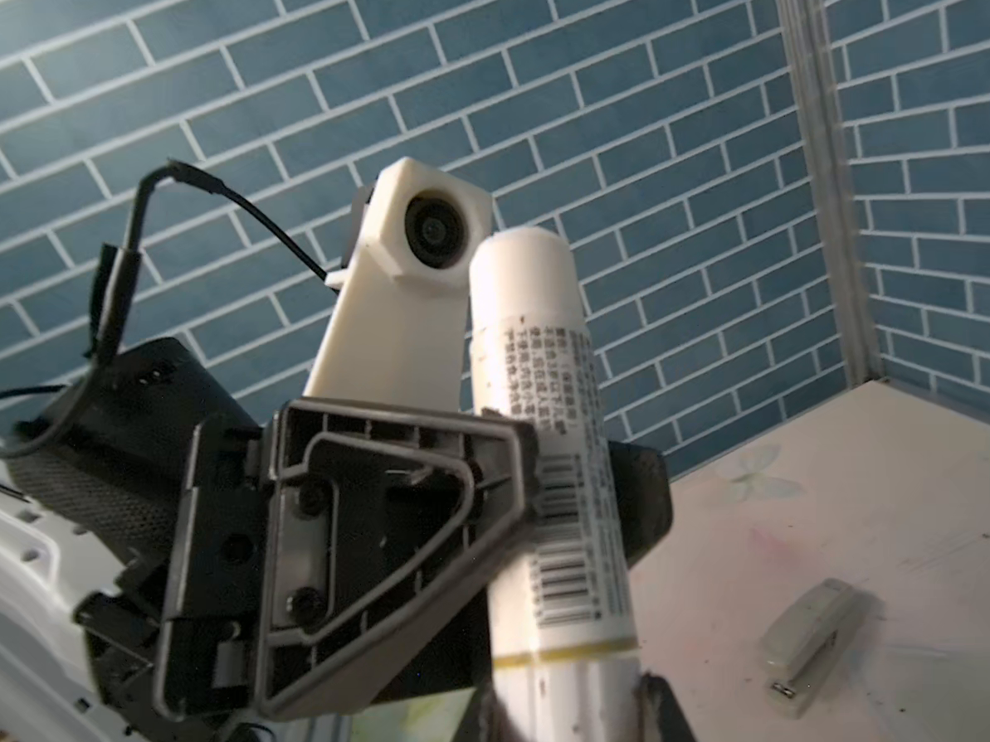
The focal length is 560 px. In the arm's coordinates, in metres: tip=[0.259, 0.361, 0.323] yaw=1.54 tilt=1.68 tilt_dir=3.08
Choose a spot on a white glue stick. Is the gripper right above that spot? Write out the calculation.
White glue stick: pixel (552, 419)
Going straight down, the gripper lands at: (558, 709)
Error right in the picture ≈ 0.012 m
Error up in the picture ≈ 0.021 m
Picture right, in the arm's axes = (cos(yaw), sin(yaw)) = (cos(1.54), sin(1.54)) = (0.031, 1.000)
Picture up, in the arm's axes = (-sin(yaw), cos(yaw)) = (-1.000, 0.031)
Move = error right * picture right + error up * picture up = 0.012 * (0.031, 1.000) + 0.021 * (-1.000, 0.031) = (-0.021, 0.013) m
Target = tip + move = (0.259, 0.361) + (-0.021, 0.013) = (0.238, 0.374) m
Length of the move = sqrt((-0.021)^2 + 0.013^2) = 0.025 m
Lined up (within 0.02 m)? 0.025 >= 0.02, so no
